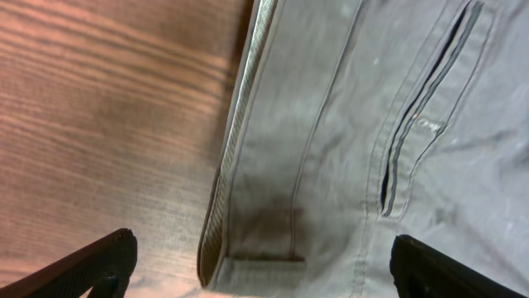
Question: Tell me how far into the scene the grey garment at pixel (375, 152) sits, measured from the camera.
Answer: approximately 18.4 cm

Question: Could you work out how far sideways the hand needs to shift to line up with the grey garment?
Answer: right: 7.6 cm

